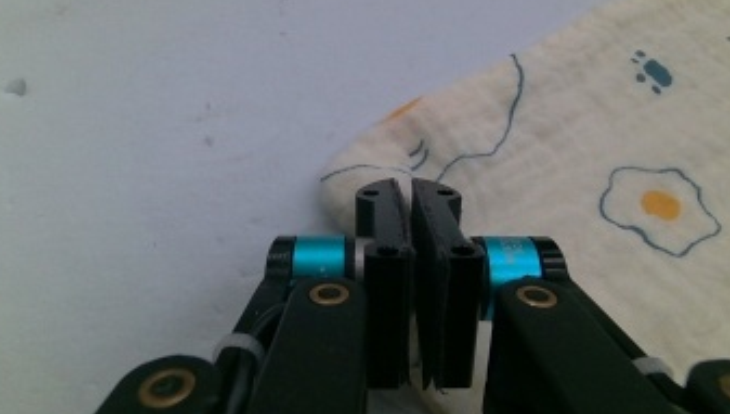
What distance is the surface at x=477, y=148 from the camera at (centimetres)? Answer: About 13.3 cm.
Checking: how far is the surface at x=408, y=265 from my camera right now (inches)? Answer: I'd say 3.1 in.
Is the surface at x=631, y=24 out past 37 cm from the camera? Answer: No.
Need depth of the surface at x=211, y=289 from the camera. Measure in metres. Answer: Around 0.108 m.
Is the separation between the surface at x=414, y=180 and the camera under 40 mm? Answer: No.
